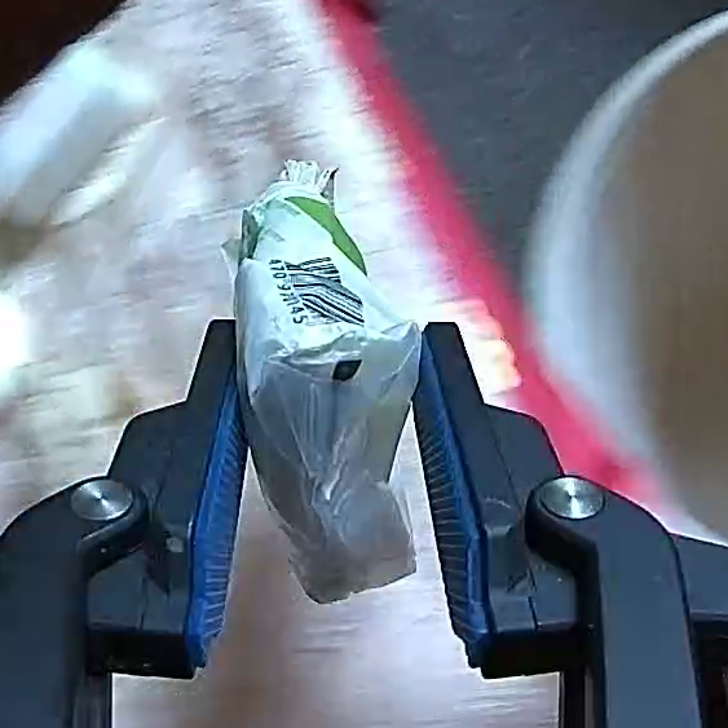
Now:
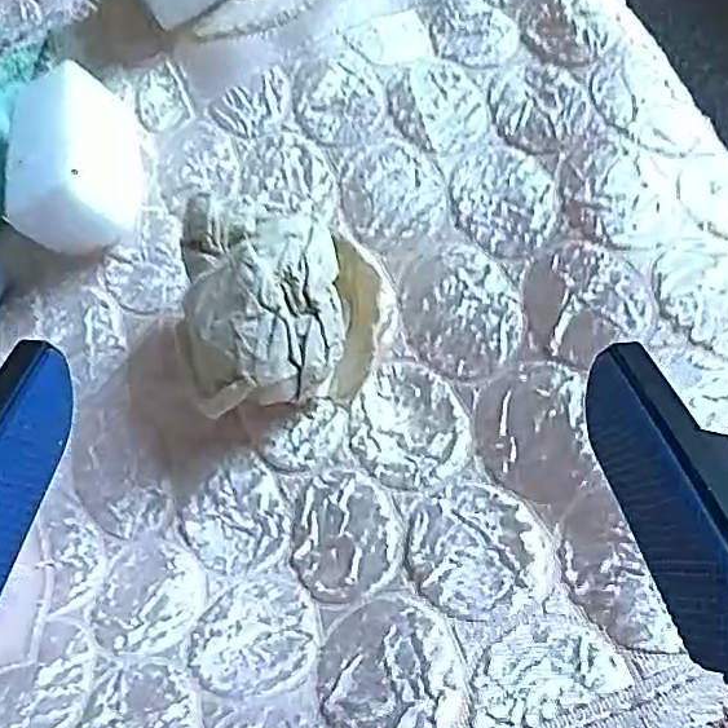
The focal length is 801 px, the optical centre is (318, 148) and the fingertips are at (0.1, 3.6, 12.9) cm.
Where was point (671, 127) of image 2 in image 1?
[369, 224]
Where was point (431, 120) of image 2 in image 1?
[207, 262]
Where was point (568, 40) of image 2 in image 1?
[301, 162]
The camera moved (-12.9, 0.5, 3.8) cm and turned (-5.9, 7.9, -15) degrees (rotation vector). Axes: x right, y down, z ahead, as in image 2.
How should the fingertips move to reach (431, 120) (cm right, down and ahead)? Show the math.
In image 1: (207, 262)
Lens distortion: small
With the camera's turn undone = (207, 262) rotated by (5.9, -7.9, 15) degrees = (78, 134)
Disparity in x = 78 − 431 = -353 px
Pixels from centre = 78 − 318 = -240 px
Depth = (focal length × move right − pixels from centre × move ahead) / disparity = (801 × (-12.9) − (-240) × 3.8) / (-353) = (-10332.9 − (-912)) / (-353) = -9420.9 / (-353) = 26.7 cm
Right of the camera = (x − centre x) × depth / focal length = (431 − 318) × 26.7 / 801 = 3.8 cm
Down from the camera = (y − centre y) × depth / focal length = (120 − 148) × 26.7 / 801 = -0.9 cm
Offset = (right, down, depth) − fingertips = (3.8, -0.9, 26.7) − (0.1, 3.6, 12.9) = (3.7, -4.5, 13.8) cm
Would closing now pinch that exact spot? no
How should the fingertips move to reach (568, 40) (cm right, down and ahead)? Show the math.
In image 1: (301, 162)
Lens distortion: small
With the camera's turn undone = (301, 162) rotated by (5.9, -7.9, 15) degrees = (198, 60)
Disparity in x = 198 − 568 = -370 px
Pixels from centre = 198 − 318 = -120 px
Depth = (focal length × move right − pixels from centre × move ahead) / disparity = (801 × (-12.9) − (-120) × 3.8) / (-370) = (-10332.9 − (-456)) / (-370) = -9876.9 / (-370) = 26.7 cm
Right of the camera ≈ 8.6 cm
Down from the camera ≈ -3.7 cm
Offset = (right, down, depth) − fingertips = (8.6, -3.7, 26.7) − (0.1, 3.6, 12.9) = (8.5, -7.3, 13.8) cm
Would closing now pinch that exact spot? no
